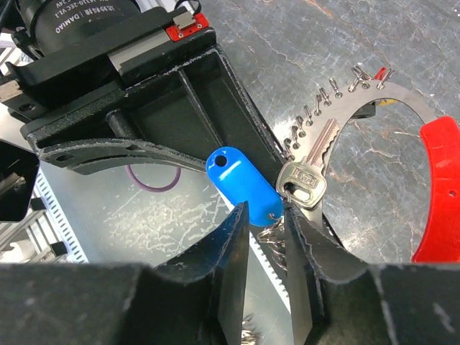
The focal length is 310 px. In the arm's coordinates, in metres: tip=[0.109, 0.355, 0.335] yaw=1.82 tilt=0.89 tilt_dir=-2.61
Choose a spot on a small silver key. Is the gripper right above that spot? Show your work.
Small silver key: pixel (301, 186)
Going straight down, the gripper lands at: (274, 204)
Gap right in the image ≈ 0.013 m
Gap up in the image ≈ 0.009 m
Image right, in the arm's axes = (cos(yaw), sin(yaw)) = (cos(1.82), sin(1.82)) = (-0.247, 0.969)
Image up, in the arm's axes = (-sin(yaw), cos(yaw)) = (-0.969, -0.247)
Move = gap right × image right + gap up × image up = 0.013 × (-0.247, 0.969) + 0.009 × (-0.969, -0.247) = (-0.012, 0.010) m
Goal = tip + move = (0.109, 0.355) + (-0.012, 0.010) = (0.097, 0.365) m
Distance to move = √((-0.012)² + 0.010²) = 0.016 m
Lined up (within 0.02 m)? 0.016 < 0.02, so yes
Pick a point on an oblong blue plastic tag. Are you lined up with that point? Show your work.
Oblong blue plastic tag: pixel (238, 180)
Going straight down, the gripper lands at: (274, 204)
Gap right in the image ≈ -0.017 m
Gap up in the image ≈ 0.014 m
Image right, in the arm's axes = (cos(yaw), sin(yaw)) = (cos(1.82), sin(1.82)) = (-0.247, 0.969)
Image up, in the arm's axes = (-sin(yaw), cos(yaw)) = (-0.969, -0.247)
Move = gap right × image right + gap up × image up = -0.017 × (-0.247, 0.969) + 0.014 × (-0.969, -0.247) = (-0.009, -0.020) m
Goal = tip + move = (0.109, 0.355) + (-0.009, -0.020) = (0.100, 0.335) m
Distance to move = √((-0.009)² + (-0.020)²) = 0.022 m
Lined up (within 0.02 m)? 0.022 ≥ 0.02, so no
